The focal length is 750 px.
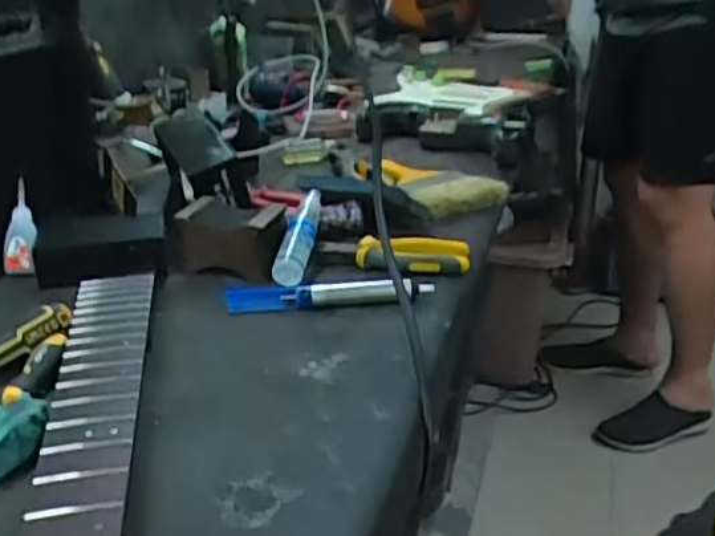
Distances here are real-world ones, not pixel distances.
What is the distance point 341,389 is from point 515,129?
633 millimetres

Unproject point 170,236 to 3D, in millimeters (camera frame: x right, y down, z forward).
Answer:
(-176, -29, 703)

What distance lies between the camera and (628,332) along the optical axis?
82.15 inches

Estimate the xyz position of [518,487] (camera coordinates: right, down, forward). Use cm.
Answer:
(33.3, 45.7, 159.0)

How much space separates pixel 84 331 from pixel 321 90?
1002 mm

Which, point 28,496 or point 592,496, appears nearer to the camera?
point 28,496

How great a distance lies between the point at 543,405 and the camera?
1.80 metres

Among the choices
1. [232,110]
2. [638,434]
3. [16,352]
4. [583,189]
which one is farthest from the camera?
[583,189]

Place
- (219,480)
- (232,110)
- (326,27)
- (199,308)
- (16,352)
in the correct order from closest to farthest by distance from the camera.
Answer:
(219,480) < (16,352) < (199,308) < (232,110) < (326,27)

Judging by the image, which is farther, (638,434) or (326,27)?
(638,434)

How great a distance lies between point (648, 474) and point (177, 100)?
1273 millimetres

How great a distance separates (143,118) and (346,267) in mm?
449

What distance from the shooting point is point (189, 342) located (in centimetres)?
59.4

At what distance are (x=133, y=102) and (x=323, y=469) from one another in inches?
25.61

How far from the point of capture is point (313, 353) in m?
0.58

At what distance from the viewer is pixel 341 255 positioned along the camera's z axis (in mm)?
746

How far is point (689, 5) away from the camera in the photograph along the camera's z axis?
1.52 m

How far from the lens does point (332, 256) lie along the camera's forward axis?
0.74m

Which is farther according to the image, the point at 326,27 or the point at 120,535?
the point at 326,27

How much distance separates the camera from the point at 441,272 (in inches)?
27.59

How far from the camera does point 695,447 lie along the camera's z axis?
171.5 centimetres

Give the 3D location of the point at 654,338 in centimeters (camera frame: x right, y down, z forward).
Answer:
(80.3, 19.2, 208.6)

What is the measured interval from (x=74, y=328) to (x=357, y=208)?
1.062ft
